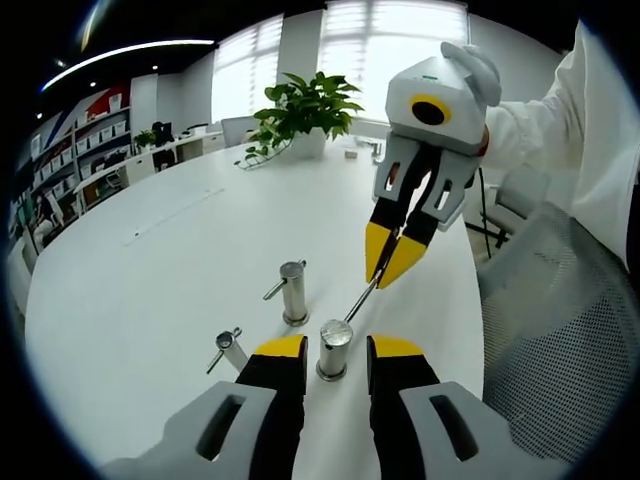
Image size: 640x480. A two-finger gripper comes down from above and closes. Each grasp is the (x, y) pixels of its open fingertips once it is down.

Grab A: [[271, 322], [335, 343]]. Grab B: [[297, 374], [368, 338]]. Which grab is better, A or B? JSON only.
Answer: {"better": "B", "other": "finger_hits_object"}

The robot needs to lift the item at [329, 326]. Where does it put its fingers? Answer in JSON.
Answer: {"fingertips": [[300, 340], [367, 365]]}

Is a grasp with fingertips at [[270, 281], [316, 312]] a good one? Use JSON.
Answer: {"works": true}

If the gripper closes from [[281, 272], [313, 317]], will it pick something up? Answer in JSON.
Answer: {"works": true}

